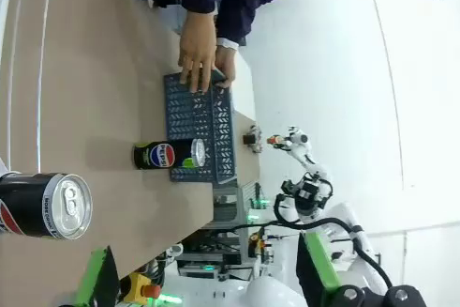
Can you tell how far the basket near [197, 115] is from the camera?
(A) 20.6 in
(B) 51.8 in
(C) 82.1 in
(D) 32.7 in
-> (D) 32.7 in
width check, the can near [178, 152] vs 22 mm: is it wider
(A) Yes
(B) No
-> (A) Yes
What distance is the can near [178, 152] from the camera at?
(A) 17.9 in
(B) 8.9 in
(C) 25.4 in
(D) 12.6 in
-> (C) 25.4 in
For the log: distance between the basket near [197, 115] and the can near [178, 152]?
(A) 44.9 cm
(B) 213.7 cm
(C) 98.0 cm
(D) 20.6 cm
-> (D) 20.6 cm
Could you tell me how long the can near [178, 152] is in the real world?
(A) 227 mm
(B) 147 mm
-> (B) 147 mm
